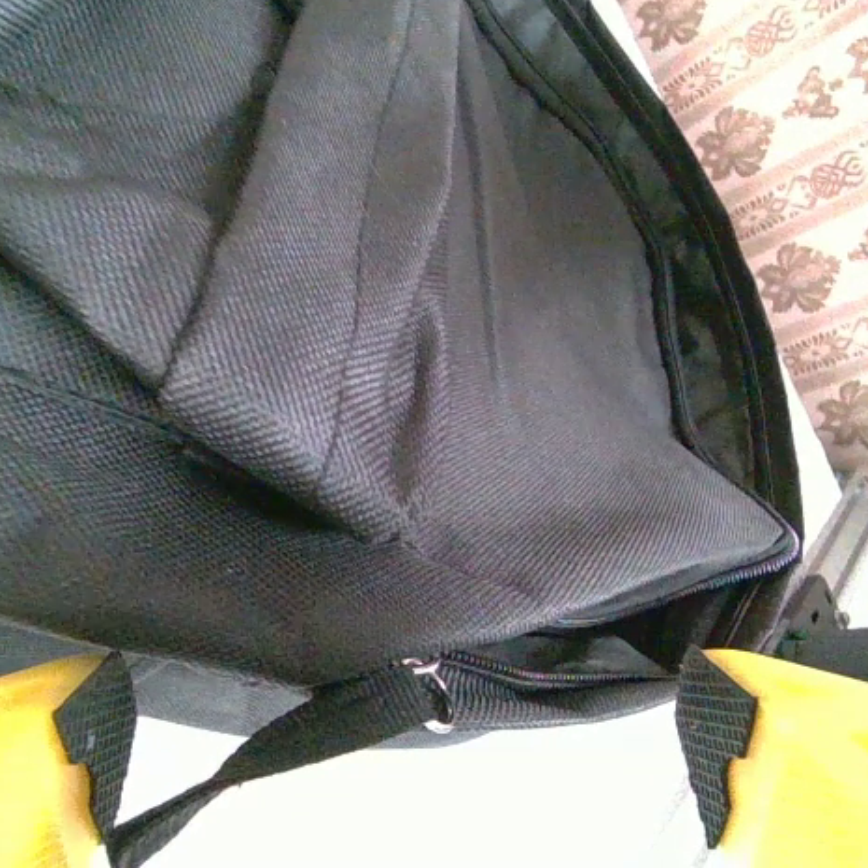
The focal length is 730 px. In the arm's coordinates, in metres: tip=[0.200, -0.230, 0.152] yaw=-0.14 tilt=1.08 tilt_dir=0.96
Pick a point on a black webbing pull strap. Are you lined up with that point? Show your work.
Black webbing pull strap: pixel (350, 717)
Going straight down, the gripper lands at: (337, 696)
Offset right in the image ≈ 0.002 m
Offset up in the image ≈ -0.003 m
Image right, in the arm's axes = (cos(yaw), sin(yaw)) = (cos(-0.14), sin(-0.14)) = (0.990, -0.140)
Image up, in the arm's axes = (-sin(yaw), cos(yaw)) = (0.140, 0.990)
Move = offset right × image right + offset up × image up = 0.002 × (0.990, -0.140) + (-0.003) × (0.140, 0.990) = (0.002, -0.003) m
Goal = tip + move = (0.200, -0.230) + (0.002, -0.003) = (0.202, -0.233) m
Distance to move = √(0.002² + (-0.003)²) = 0.004 m
Lined up (within 0.02 m)? 0.004 < 0.02, so yes
